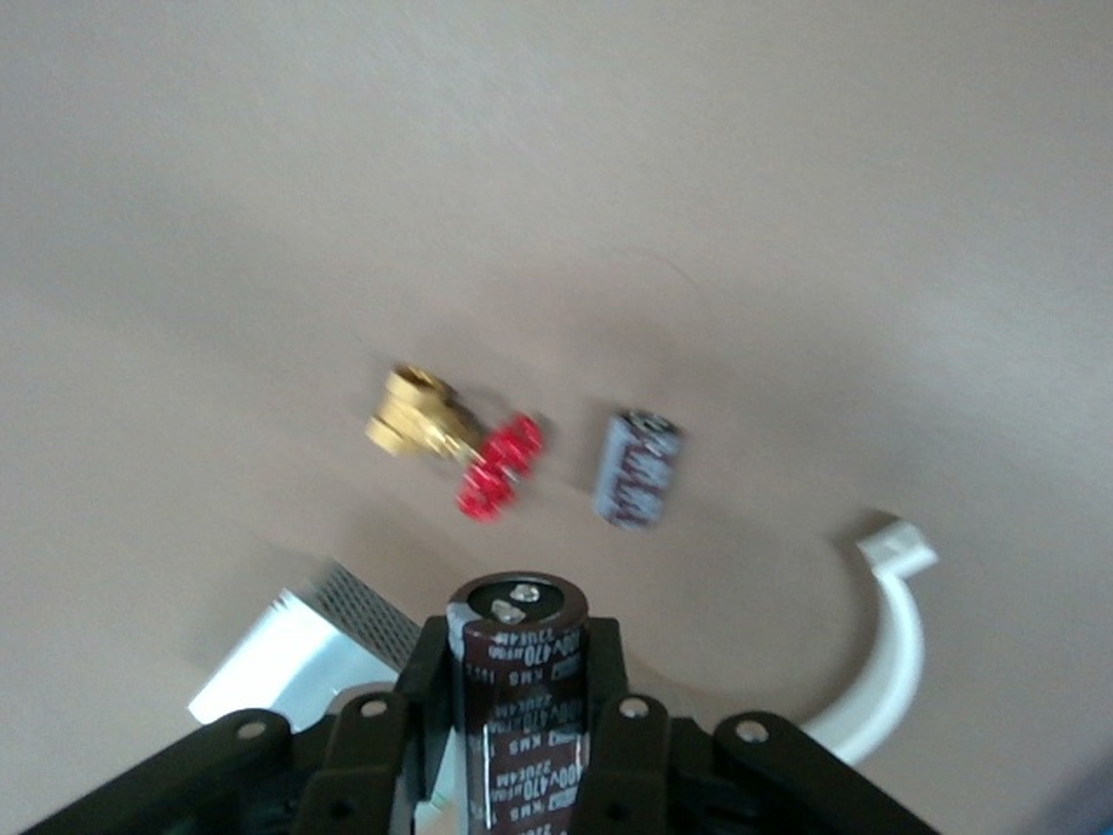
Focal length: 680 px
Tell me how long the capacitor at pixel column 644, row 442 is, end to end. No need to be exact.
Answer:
Approx. 53 millimeters.
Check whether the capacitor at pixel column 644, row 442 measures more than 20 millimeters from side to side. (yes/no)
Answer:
Yes.
